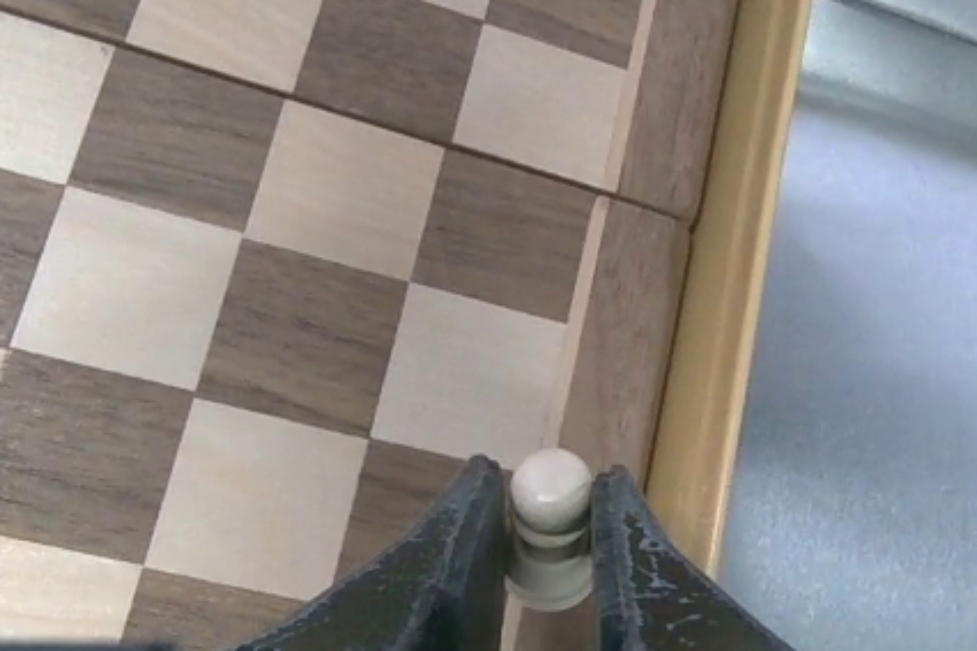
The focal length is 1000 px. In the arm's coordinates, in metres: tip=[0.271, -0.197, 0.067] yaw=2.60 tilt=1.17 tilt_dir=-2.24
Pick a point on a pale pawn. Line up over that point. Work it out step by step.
Pale pawn: at (550, 493)
Spot straight below the gripper: (554, 486)
Gap right in the image ≈ -0.004 m
Gap up in the image ≈ -0.003 m
Image right, in the arm's axes = (cos(yaw), sin(yaw)) = (cos(2.60), sin(2.60)) = (-0.857, 0.516)
Image up, in the arm's axes = (-sin(yaw), cos(yaw)) = (-0.516, -0.857)
Move = gap right × image right + gap up × image up = -0.004 × (-0.857, 0.516) + (-0.003) × (-0.516, -0.857) = (0.005, 0.001) m
New position = tip + move = (0.271, -0.197) + (0.005, 0.001) = (0.276, -0.196) m
Distance to move = √(0.005² + 0.001²) = 0.005 m
Lined up before moving (within 0.02 m)? 0.005 < 0.02, so yes
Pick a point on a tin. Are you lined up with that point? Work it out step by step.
Tin: at (729, 307)
Spot straight below the gripper: (554, 486)
Gap right in the image ≈ 0.032 m
Gap up in the image ≈ 0.034 m
Image right, in the arm's axes = (cos(yaw), sin(yaw)) = (cos(2.60), sin(2.60)) = (-0.857, 0.516)
Image up, in the arm's axes = (-sin(yaw), cos(yaw)) = (-0.516, -0.857)
Move = gap right × image right + gap up × image up = 0.032 × (-0.857, 0.516) + 0.034 × (-0.516, -0.857) = (-0.045, -0.013) m
New position = tip + move = (0.271, -0.197) + (-0.045, -0.013) = (0.226, -0.210) m
Distance to move = √((-0.045)² + (-0.013)²) = 0.047 m
Lined up (within 0.02 m)? 0.047 ≥ 0.02, so no
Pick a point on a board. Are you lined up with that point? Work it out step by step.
Board: at (83, 251)
Spot straight below the gripper: (554, 486)
Gap right in the image ≈ -0.076 m
Gap up in the image ≈ 0.042 m
Image right, in the arm's axes = (cos(yaw), sin(yaw)) = (cos(2.60), sin(2.60)) = (-0.857, 0.516)
Image up, in the arm's axes = (-sin(yaw), cos(yaw)) = (-0.516, -0.857)
Move = gap right × image right + gap up × image up = -0.076 × (-0.857, 0.516) + 0.042 × (-0.516, -0.857) = (0.043, -0.075) m
New position = tip + move = (0.271, -0.197) + (0.043, -0.075) = (0.314, -0.272) m
Distance to move = √(0.043² + (-0.075)²) = 0.086 m
Lined up (within 0.02 m)? 0.086 ≥ 0.02, so no
